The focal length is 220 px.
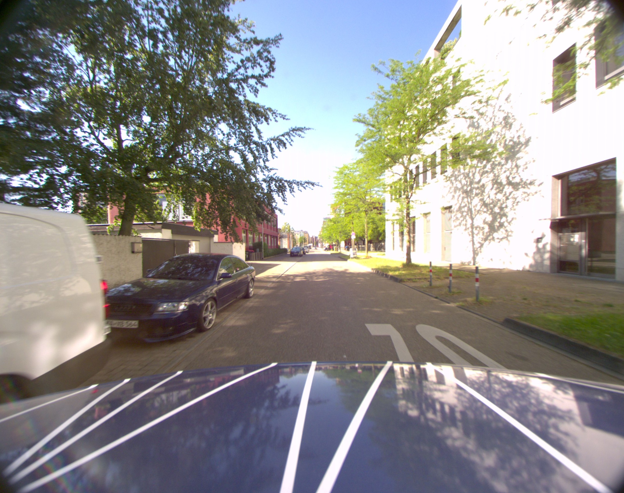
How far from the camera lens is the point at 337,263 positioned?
23.4 m

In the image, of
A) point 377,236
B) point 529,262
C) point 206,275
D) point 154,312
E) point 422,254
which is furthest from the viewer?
point 377,236

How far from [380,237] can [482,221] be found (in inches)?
1656

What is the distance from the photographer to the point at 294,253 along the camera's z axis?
119 ft

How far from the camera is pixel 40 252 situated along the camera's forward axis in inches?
70.8

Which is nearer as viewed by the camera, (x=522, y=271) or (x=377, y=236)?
(x=522, y=271)

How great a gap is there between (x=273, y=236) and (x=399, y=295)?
3864 centimetres

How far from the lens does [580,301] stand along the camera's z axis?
6.03 meters

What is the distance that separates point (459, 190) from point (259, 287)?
15266mm

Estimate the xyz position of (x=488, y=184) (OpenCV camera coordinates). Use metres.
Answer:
(10.32, -3.62, 13.02)

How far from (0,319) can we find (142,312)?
2.02m

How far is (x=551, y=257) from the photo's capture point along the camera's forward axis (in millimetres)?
9612

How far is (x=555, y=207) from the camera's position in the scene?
9.57m

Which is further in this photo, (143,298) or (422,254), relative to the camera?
(422,254)

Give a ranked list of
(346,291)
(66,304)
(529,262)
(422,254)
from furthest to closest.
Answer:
(422,254) > (529,262) > (346,291) > (66,304)

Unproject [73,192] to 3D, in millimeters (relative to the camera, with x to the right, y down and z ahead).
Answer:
(-4992, -1122, 4741)

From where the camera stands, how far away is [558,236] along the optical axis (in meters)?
9.56

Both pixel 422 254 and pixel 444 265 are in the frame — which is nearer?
pixel 444 265

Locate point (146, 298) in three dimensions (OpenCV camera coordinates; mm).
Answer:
(-2849, 895, 3852)

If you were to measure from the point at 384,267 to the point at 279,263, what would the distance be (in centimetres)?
989

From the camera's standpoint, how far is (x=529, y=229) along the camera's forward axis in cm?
1060

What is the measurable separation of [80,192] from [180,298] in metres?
3.54

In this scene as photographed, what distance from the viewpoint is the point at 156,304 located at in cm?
364
